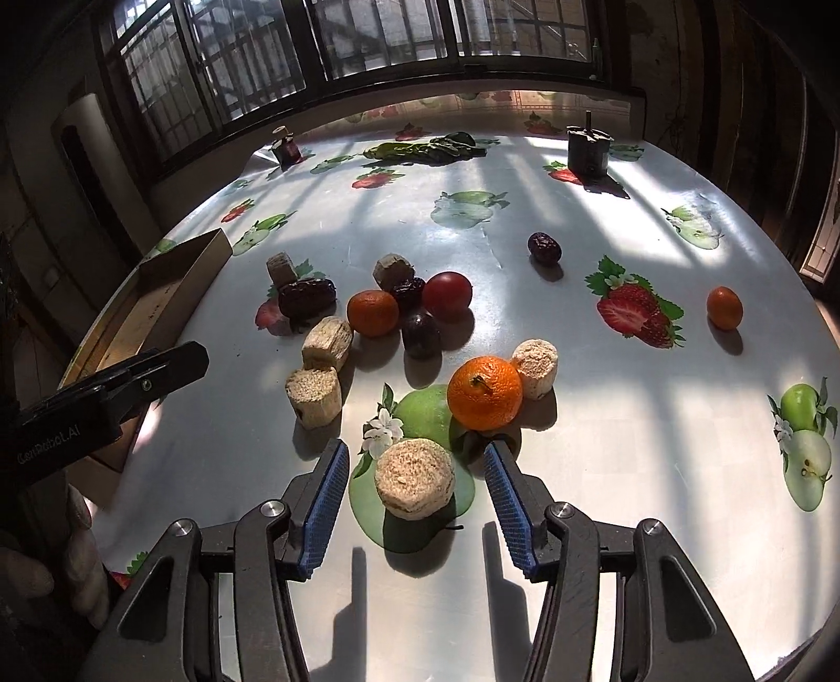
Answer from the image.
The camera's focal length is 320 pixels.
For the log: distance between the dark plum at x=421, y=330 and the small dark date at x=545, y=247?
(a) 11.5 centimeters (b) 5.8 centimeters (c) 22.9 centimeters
(a) 11.5 centimeters
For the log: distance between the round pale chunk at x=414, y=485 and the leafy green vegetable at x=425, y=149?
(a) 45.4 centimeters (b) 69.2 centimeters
(a) 45.4 centimeters
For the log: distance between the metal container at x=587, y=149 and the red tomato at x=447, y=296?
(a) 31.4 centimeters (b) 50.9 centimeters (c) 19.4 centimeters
(a) 31.4 centimeters
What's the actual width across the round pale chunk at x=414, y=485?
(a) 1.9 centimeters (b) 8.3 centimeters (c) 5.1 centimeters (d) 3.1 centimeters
(d) 3.1 centimeters
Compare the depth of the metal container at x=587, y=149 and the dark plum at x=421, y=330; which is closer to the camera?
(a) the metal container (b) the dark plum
(b) the dark plum
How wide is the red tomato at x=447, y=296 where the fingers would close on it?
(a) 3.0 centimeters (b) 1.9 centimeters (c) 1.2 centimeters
(a) 3.0 centimeters
